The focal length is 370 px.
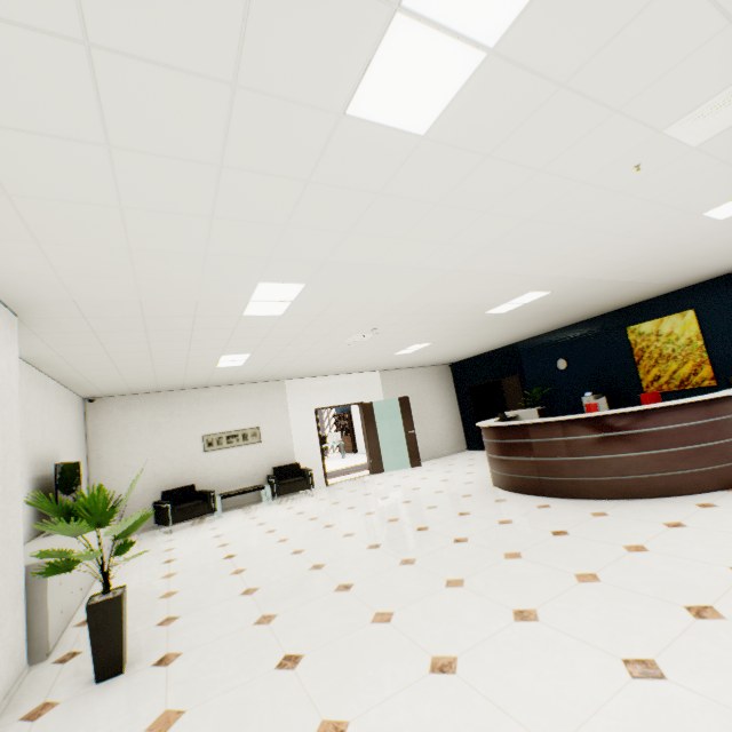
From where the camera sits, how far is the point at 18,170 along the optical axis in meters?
1.79

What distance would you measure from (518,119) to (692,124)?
4.08ft

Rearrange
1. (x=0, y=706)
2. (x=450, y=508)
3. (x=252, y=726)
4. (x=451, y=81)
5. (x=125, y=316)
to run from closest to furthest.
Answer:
(x=451, y=81) → (x=252, y=726) → (x=0, y=706) → (x=125, y=316) → (x=450, y=508)

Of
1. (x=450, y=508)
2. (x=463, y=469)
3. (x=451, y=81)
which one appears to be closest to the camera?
(x=451, y=81)

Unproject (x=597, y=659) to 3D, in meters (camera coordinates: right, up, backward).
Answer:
(1.31, -1.65, -2.06)

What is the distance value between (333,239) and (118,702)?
355 centimetres

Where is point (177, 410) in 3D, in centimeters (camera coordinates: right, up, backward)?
(-445, -104, -866)

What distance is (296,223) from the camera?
265 cm

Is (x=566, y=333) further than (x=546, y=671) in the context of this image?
Yes

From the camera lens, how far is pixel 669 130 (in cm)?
232

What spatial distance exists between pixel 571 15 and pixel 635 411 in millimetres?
4583

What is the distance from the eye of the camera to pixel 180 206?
225 centimetres

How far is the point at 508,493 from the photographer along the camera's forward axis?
5.95 metres

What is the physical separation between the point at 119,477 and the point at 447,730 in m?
8.39

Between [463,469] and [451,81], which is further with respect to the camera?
[463,469]

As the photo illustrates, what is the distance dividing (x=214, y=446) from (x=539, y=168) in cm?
865

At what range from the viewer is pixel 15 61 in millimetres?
1322

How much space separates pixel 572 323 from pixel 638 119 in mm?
7407

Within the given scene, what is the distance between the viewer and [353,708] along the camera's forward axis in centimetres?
201

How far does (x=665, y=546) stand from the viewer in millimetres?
3260

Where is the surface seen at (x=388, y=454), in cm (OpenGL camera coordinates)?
(67, -266, -1098)

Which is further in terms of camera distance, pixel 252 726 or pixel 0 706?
pixel 0 706

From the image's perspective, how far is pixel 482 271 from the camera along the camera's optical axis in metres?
4.27
